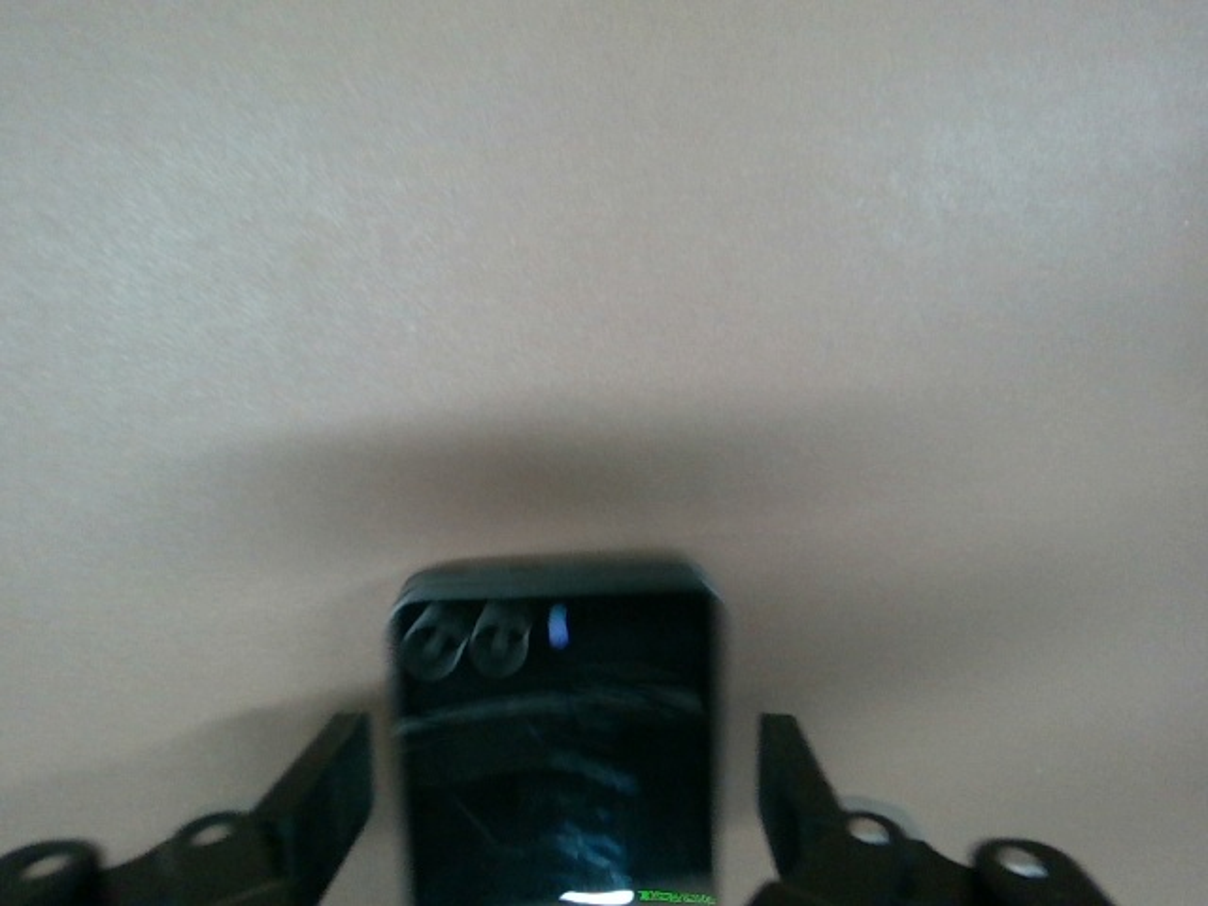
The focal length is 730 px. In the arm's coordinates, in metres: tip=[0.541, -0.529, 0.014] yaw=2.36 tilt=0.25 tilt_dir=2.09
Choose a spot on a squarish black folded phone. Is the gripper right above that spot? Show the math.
Squarish black folded phone: pixel (555, 755)
Spot straight below the gripper: (563, 737)
Offset right in the picture ≈ -0.003 m
Offset up in the picture ≈ 0.000 m
Picture right, in the arm's axes = (cos(yaw), sin(yaw)) = (cos(2.36), sin(2.36)) = (-0.710, 0.704)
Picture up, in the arm's axes = (-sin(yaw), cos(yaw)) = (-0.704, -0.710)
Move = offset right · picture right + offset up · picture up = -0.003 · (-0.710, 0.704) + 0.000 · (-0.704, -0.710) = (0.002, -0.002) m
Target = tip + move = (0.541, -0.529) + (0.002, -0.002) = (0.543, -0.531) m
Distance to move = √(0.002² + (-0.002)²) = 0.003 m
Lined up (within 0.02 m)? 0.003 < 0.02, so yes
